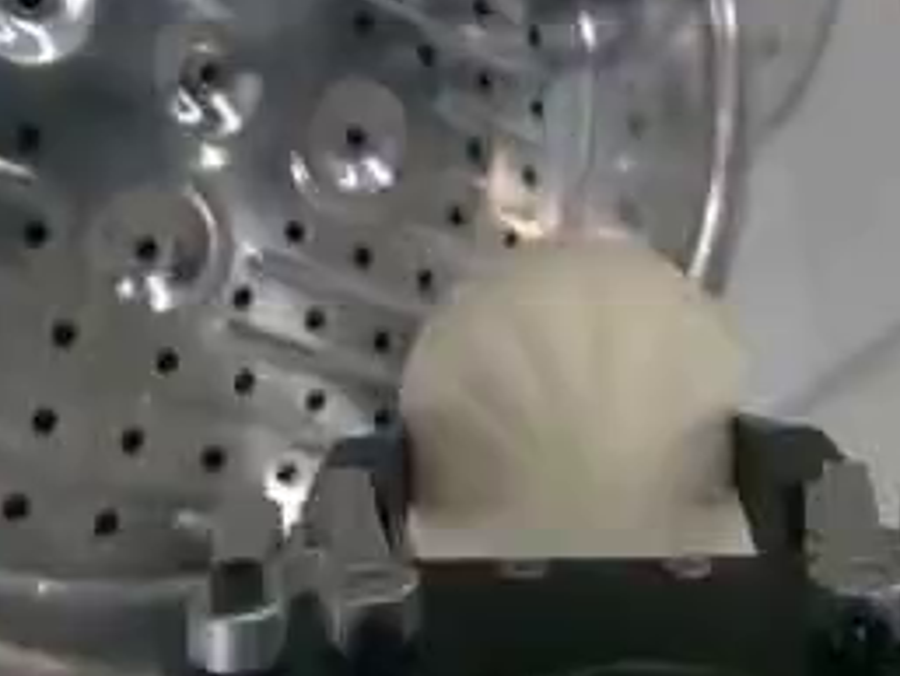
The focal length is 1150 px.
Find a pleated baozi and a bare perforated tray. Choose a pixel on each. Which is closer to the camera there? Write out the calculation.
Pleated baozi: pixel (569, 394), depth ≈ 19.3 cm
Bare perforated tray: pixel (99, 50), depth ≈ 30.5 cm
Compare the depths: 19.3 < 30.5
Closer: pleated baozi
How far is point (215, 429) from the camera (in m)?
0.328
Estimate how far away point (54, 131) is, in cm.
29.9
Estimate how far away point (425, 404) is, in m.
0.206
